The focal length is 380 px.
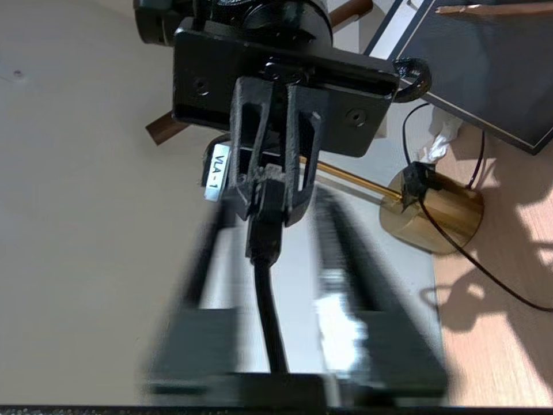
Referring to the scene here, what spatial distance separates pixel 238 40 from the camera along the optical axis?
0.170m

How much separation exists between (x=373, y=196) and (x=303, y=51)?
54.1cm

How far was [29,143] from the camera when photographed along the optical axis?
446 millimetres

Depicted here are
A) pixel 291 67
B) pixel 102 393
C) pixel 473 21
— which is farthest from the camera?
pixel 473 21

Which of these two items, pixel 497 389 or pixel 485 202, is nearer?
pixel 497 389

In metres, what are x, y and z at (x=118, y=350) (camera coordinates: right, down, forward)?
(-0.167, 0.151, 0.376)

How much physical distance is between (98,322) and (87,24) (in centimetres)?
48.5

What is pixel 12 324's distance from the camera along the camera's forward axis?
34.5cm

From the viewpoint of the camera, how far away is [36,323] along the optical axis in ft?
1.163

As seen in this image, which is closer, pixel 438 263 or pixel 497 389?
pixel 497 389

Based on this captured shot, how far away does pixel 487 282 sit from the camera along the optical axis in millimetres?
551

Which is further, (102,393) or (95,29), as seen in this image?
(95,29)

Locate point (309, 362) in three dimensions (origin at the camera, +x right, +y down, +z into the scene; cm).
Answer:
(3.9, 19.4, 46.6)

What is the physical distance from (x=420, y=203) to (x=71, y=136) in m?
0.510

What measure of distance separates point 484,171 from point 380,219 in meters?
0.179

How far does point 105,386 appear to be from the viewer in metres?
0.354

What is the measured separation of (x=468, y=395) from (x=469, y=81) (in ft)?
1.350

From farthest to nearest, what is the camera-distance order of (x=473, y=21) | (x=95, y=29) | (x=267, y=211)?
(x=95, y=29)
(x=473, y=21)
(x=267, y=211)

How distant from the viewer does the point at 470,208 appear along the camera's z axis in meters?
0.602

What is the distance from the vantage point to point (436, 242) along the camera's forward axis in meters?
0.622

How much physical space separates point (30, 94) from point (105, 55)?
14.0 cm

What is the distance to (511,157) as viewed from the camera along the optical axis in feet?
1.950

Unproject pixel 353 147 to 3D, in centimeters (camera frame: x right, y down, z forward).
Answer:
(4.2, -3.3, 21.0)
